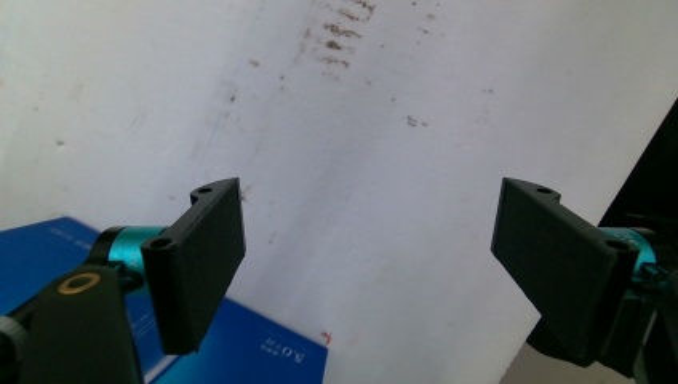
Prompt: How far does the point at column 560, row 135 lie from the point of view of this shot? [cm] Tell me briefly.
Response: About 25.5 centimeters.

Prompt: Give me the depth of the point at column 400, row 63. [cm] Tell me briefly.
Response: 25.5 centimeters or so.

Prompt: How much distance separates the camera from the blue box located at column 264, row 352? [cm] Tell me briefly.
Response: Roughly 25.0 centimeters from the viewpoint.

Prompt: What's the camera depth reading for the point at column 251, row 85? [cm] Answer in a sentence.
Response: It's about 26.4 centimeters away.

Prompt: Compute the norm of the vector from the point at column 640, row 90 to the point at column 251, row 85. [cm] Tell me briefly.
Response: Best guess: 28.3 centimeters.

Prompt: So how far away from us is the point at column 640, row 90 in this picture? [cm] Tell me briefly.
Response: Roughly 24.7 centimeters.

